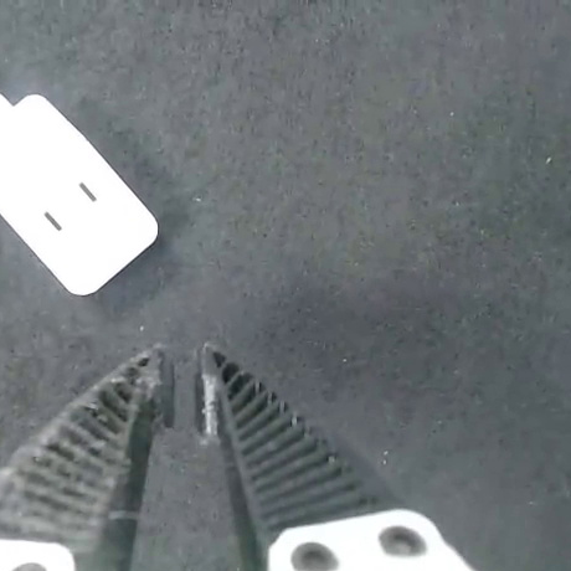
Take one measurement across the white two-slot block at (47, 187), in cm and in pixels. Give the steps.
Physical size ≈ 3.0 cm
Edge pixels: (8, 223), (92, 148)
Size in pixels = √((92 - 8)² + (223 - 148)²) = 113 px
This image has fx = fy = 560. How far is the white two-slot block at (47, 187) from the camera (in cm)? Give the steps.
Depth = focal length · physical size / size in pixels = 560 · 3.0 / 113 = 14.9 cm
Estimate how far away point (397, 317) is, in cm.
18.2
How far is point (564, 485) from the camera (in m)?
0.190
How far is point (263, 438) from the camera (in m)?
0.101
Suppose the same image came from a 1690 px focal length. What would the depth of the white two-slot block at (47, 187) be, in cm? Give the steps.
Depth = focal length · physical size / size in pixels = 1690 · 3.0 / 113 = 44.9 cm
